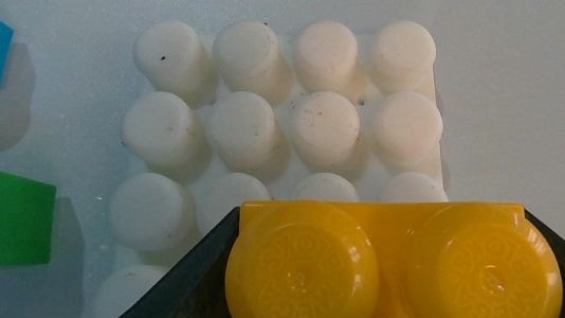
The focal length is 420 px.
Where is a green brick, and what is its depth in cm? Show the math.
Pixel: (23, 218)
Opposite edges: (28, 178), (28, 265)
Apparent size = 265 - 178 = 87 px
Real size: about 3.1 cm
Depth = focal length * real size / apparent size = 420 * 3.1 / 87 = 15.0 cm
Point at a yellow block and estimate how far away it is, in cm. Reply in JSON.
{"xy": [392, 281], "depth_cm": 8.0}
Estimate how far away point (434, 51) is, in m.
0.164
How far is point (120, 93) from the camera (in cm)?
18.8
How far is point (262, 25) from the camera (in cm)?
16.7
